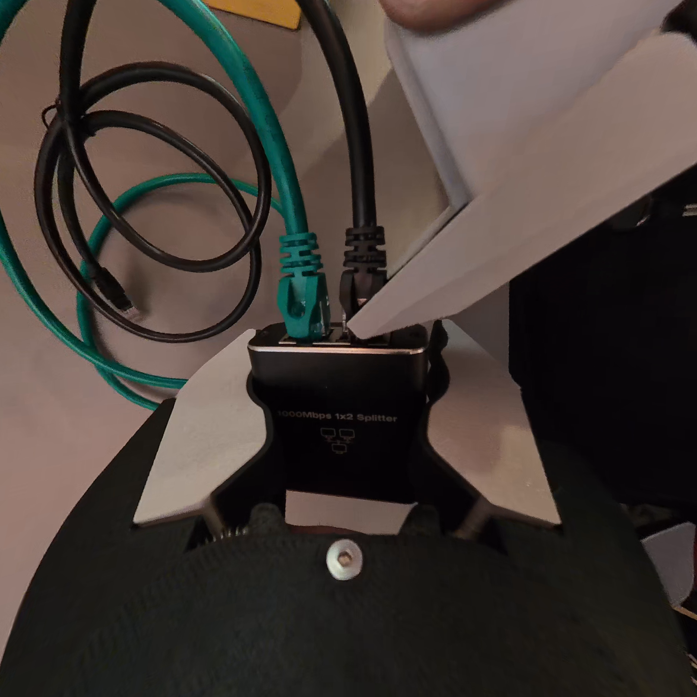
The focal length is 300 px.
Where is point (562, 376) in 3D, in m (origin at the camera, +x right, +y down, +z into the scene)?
(0.218, 0.029, 0.308)

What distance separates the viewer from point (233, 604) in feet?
0.143

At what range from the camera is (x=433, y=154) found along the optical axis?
7.9 cm

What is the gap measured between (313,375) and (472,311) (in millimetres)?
260

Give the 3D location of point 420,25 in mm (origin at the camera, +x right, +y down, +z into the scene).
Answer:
(11, -49, 46)

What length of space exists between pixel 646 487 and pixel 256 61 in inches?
20.04

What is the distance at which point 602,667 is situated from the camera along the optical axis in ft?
0.127

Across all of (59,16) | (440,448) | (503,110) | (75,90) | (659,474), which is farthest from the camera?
(659,474)

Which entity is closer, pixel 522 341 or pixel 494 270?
pixel 494 270

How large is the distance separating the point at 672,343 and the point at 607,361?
0.044 metres

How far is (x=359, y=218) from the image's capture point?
83 millimetres

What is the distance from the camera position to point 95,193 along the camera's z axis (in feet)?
0.408

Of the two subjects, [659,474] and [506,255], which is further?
[659,474]

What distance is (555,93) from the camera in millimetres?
44

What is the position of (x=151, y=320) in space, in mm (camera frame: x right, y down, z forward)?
(-147, -21, 221)

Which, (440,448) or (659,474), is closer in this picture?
(440,448)

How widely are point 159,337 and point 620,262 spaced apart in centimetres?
35.8

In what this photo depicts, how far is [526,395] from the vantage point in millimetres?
336

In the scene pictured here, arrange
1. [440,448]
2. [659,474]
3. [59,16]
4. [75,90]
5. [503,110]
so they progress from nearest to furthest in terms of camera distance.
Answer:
1. [503,110]
2. [440,448]
3. [75,90]
4. [59,16]
5. [659,474]

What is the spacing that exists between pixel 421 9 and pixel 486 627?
8.9cm

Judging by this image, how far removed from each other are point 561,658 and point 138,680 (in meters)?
0.054

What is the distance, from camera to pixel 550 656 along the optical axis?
39 mm

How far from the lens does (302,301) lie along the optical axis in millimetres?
83
